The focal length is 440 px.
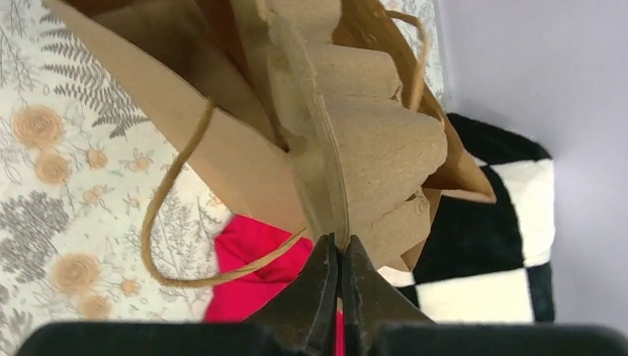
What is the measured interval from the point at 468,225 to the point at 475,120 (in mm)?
231

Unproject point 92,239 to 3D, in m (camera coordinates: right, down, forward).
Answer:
(-0.224, 0.062, 0.456)

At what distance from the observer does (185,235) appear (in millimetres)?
509

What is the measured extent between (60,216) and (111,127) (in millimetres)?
100

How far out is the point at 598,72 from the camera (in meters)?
0.561

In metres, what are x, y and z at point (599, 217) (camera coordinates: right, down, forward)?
(0.416, 0.058, 0.608)

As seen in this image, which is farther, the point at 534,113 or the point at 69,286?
the point at 534,113

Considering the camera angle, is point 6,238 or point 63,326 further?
point 6,238

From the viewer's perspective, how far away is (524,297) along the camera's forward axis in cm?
54.5

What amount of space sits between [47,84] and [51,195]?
0.106 metres

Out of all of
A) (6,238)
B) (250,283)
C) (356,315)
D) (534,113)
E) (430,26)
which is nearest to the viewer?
(356,315)

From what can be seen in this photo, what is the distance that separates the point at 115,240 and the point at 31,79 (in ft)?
0.568

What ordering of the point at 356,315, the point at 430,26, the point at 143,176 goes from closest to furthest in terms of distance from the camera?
the point at 356,315
the point at 143,176
the point at 430,26

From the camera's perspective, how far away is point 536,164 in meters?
0.606

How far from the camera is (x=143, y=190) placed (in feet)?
1.581

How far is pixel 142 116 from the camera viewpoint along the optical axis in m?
0.477

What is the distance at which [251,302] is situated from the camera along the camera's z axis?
51.8cm

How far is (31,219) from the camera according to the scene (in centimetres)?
42.8

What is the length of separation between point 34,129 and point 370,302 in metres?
0.444

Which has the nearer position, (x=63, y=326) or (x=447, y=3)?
(x=63, y=326)

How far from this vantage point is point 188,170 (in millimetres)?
507

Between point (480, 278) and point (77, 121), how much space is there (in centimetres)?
48.1

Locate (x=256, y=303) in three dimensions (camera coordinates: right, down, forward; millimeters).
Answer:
(-68, 149, 522)
